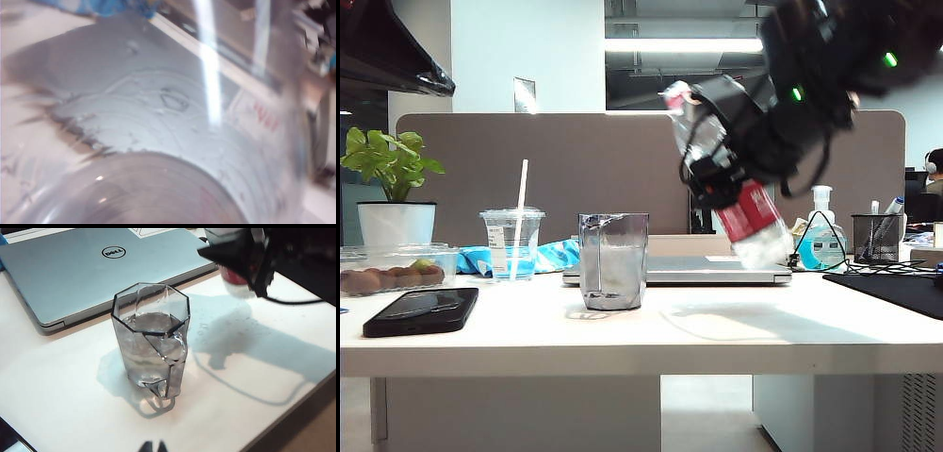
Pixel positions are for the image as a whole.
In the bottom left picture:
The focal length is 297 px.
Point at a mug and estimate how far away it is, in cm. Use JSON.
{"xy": [152, 339], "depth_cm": 26.9}
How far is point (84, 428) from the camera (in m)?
0.308
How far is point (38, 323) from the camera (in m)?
0.407
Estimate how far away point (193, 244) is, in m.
0.548
